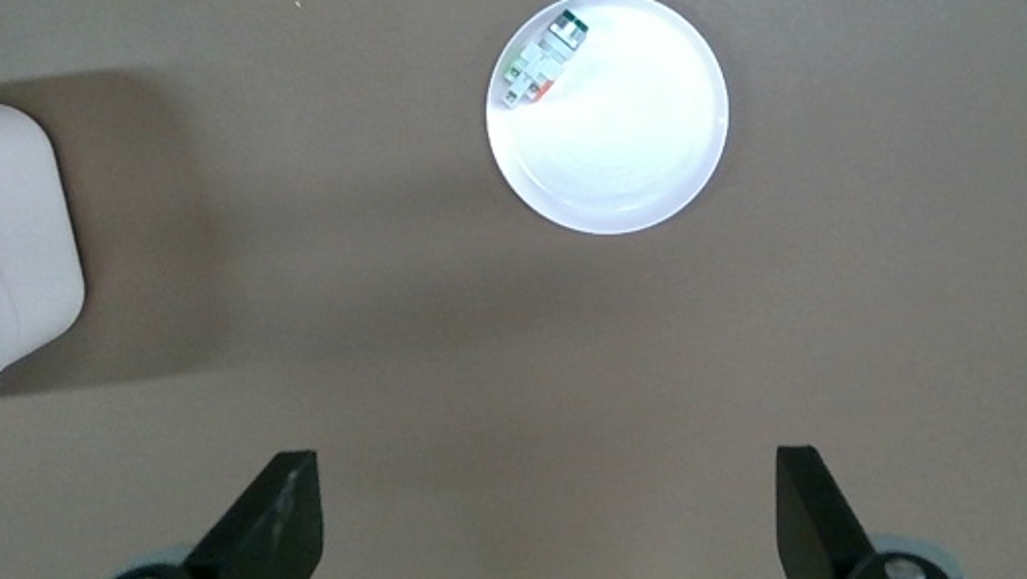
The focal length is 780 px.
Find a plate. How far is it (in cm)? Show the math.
Location: (619, 147)
Opposite edges: (487, 113), (727, 113)
Size in the image = 727 - 487 = 240 px
Actual size ≈ 18.4 cm
Distance from the camera = focal length · actual size / size in the image = 780 · 18.4 / 240 = 59.8 cm
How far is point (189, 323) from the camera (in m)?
0.65
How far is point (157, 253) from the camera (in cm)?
63.8
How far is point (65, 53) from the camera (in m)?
0.62
